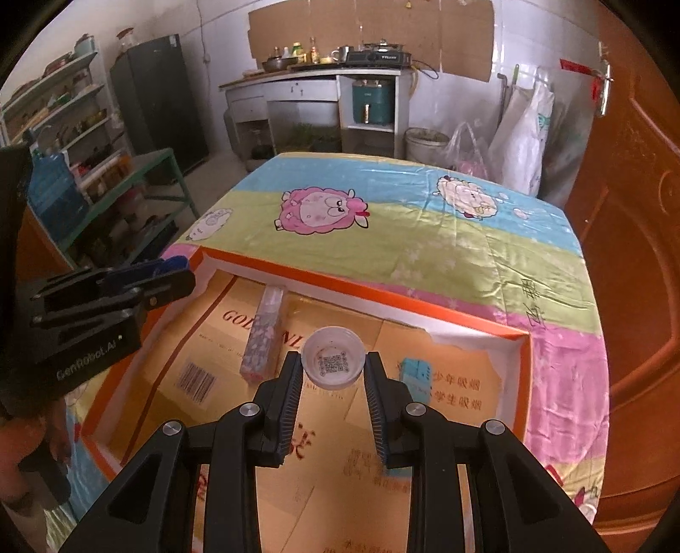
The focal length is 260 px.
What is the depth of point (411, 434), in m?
0.068
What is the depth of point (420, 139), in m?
1.350
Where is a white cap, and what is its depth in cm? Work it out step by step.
Pixel: (332, 356)
Endpoints: (326, 389), (339, 326)
Apparent size = sqrt((339 - 326)**2 + (389 - 326)**2) = 64 px
Real size ~ 3.2 cm
Distance from the camera = focal length * real size / apparent size = 260 * 3.2 / 64 = 13.0 cm
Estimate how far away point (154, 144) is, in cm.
163.8
